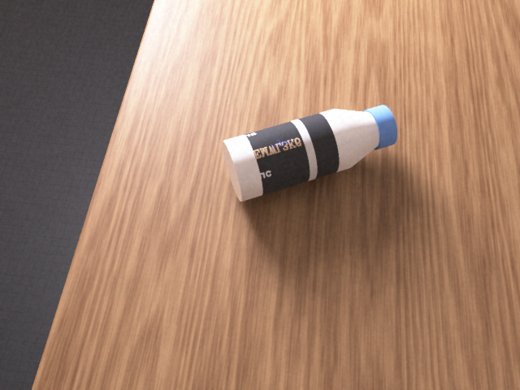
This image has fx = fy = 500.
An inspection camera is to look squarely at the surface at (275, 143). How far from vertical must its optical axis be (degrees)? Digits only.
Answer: 5
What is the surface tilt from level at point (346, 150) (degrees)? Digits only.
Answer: 55
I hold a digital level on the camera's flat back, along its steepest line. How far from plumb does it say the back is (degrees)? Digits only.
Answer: 61
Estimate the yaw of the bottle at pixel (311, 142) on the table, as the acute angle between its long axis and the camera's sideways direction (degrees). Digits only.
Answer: 19
